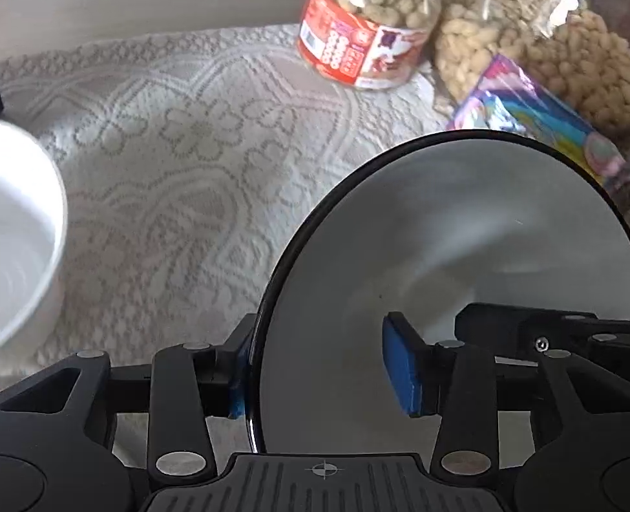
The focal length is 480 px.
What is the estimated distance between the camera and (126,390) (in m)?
0.090

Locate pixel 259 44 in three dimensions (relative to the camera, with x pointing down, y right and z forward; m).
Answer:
(-0.202, -0.054, 0.432)

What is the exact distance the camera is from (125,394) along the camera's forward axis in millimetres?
90

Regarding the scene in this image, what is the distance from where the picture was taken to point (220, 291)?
1.010 ft

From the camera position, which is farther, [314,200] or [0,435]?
[314,200]

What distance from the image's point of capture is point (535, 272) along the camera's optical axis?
0.533 ft

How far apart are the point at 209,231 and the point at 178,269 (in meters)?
0.036

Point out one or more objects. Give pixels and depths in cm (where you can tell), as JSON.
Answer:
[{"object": "large glass peanut jar", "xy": [574, 19]}, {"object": "dark-rimmed bowl", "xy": [457, 245], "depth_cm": 17.5}]

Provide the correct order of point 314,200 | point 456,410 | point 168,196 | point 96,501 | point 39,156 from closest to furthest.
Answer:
point 96,501
point 456,410
point 39,156
point 168,196
point 314,200

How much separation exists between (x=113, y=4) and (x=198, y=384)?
4.035 feet

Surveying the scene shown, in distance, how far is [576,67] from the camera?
36.7cm

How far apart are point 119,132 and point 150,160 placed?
3.9 cm

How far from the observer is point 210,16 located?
1089 millimetres

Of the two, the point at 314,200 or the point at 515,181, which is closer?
the point at 515,181

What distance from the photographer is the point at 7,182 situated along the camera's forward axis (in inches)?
10.47

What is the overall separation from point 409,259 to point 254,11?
3.832 feet

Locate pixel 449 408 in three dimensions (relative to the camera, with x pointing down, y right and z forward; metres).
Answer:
(0.026, 0.022, 0.076)

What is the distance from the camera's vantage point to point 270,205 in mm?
349
